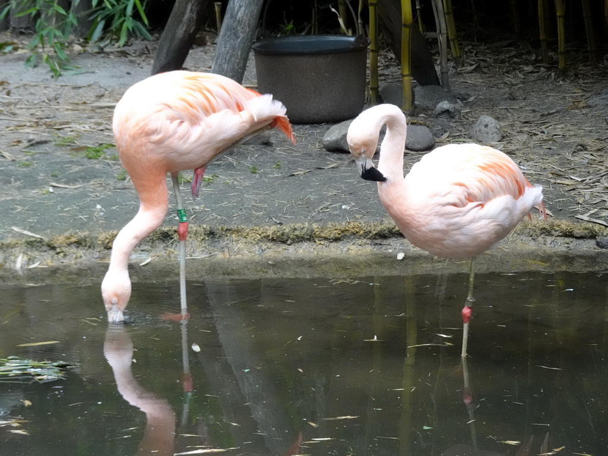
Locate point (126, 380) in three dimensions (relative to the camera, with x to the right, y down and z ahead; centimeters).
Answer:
(-74, 63, 299)

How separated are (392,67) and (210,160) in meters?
4.63

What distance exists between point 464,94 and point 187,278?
4.04 metres

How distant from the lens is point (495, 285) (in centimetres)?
392

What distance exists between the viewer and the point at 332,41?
21.5 ft

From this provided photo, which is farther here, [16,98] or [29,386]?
[16,98]

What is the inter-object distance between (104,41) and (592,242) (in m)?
6.67

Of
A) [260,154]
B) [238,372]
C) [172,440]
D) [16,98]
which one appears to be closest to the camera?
[172,440]

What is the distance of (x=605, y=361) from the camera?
305 cm

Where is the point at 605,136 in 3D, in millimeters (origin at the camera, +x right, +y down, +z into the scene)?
(2398, -728, 5746)

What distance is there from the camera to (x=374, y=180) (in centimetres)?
285

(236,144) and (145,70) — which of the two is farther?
(145,70)

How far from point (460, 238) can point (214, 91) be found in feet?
4.94

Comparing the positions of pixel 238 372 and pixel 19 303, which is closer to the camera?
pixel 238 372

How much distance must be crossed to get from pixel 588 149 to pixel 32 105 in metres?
4.90

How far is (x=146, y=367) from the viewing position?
10.2 feet

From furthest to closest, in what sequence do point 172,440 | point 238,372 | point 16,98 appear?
1. point 16,98
2. point 238,372
3. point 172,440

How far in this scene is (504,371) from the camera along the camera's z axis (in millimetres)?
3045

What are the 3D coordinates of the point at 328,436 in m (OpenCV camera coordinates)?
(0.09, 0.74, 2.58)

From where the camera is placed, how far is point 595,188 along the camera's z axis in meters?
4.80

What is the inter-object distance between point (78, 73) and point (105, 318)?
194 inches

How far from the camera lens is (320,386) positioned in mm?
2945

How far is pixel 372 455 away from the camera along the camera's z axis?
97.0 inches
